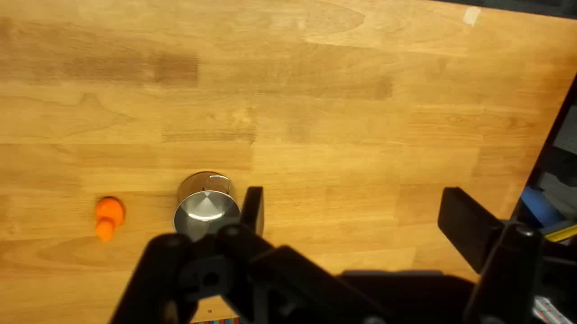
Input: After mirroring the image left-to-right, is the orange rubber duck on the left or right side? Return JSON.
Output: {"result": "right"}
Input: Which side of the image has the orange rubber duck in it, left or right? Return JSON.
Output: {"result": "left"}
